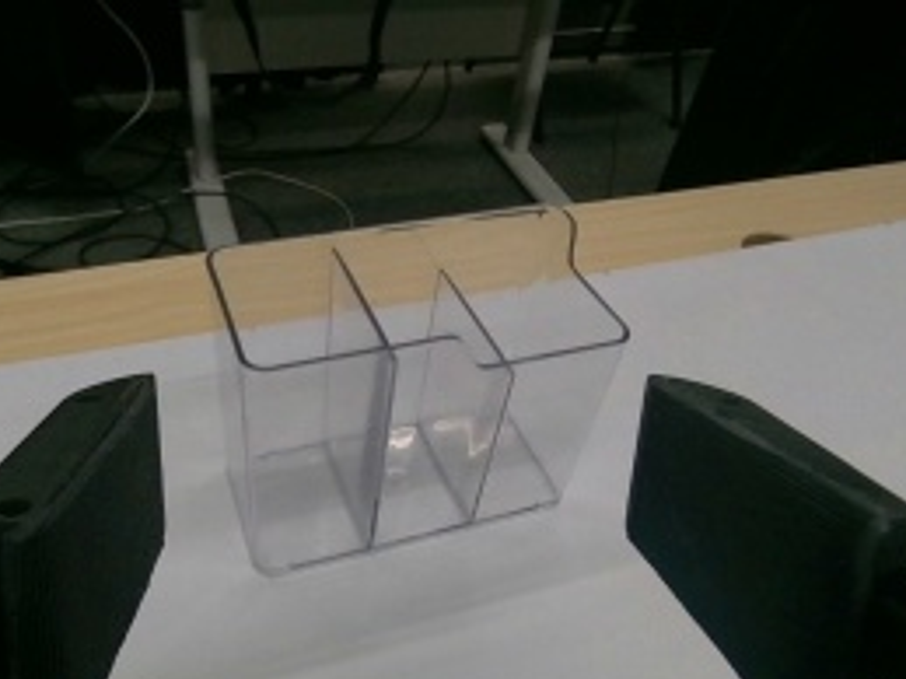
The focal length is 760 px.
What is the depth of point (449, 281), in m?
0.269
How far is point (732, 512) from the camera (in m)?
0.088
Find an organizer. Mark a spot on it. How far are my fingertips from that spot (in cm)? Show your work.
Where the fingertips would meet: pixel (417, 433), depth ≈ 11.2 cm
Organizer: pixel (425, 341), depth ≈ 21.1 cm
Forward = object depth − fingertip depth = 21.1 − 11.2 = 9.9 cm
Right of the fingertips ≈ 1.1 cm
Down from the fingertips ≈ -2.4 cm
Distance = √(forward² + right² + down²) = √(9.9² + 1.1² + (-2.4)²) = 10.2 cm
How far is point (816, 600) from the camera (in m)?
0.077
